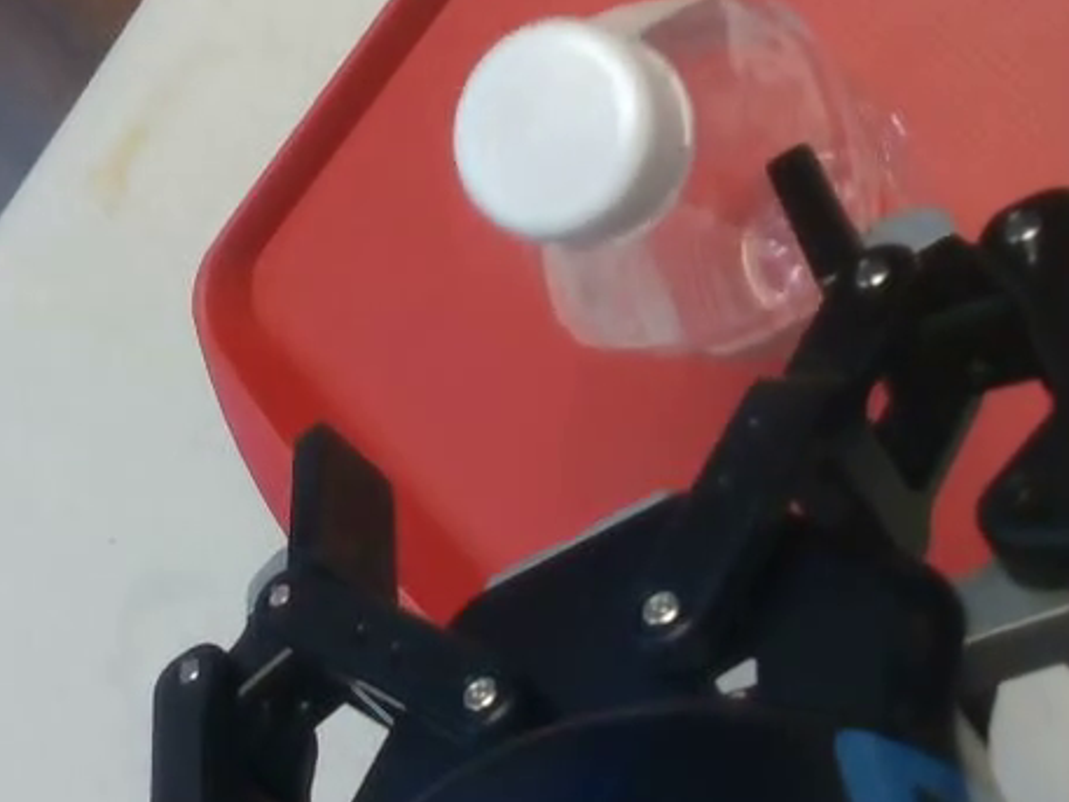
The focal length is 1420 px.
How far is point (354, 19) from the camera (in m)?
0.474
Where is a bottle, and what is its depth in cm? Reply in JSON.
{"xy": [618, 134], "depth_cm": 20.1}
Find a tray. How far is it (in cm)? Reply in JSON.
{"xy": [366, 305], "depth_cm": 48.1}
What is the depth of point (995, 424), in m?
0.396
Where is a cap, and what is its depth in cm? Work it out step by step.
Pixel: (571, 113)
Edge pixels: (454, 130), (691, 130)
Size in the image = 691 - 454 = 237 px
Physical size ≈ 3.4 cm
Depth = focal length * physical size / size in the image = 1420 * 3.4 / 237 = 20.4 cm
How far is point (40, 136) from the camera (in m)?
0.569
